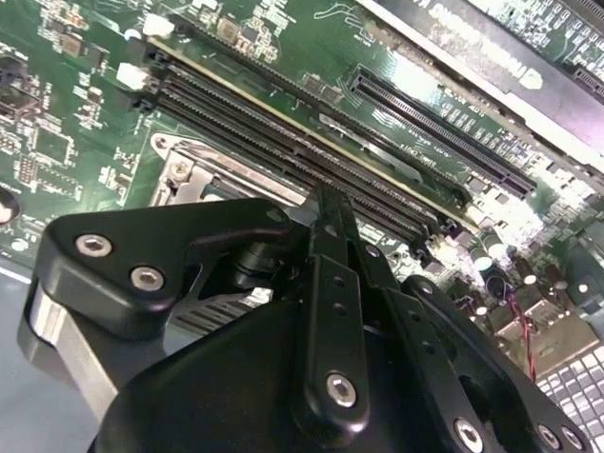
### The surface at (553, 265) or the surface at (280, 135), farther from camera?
It's the surface at (553, 265).

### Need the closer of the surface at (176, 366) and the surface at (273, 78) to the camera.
The nearer one is the surface at (176, 366).

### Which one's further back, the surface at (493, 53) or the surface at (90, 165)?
The surface at (90, 165) is the farther one.

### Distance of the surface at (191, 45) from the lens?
It's about 13.7 centimeters away.

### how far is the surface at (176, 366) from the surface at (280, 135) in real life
The distance is about 11.9 centimeters.

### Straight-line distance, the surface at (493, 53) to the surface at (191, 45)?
About 10.5 centimeters, straight-line.

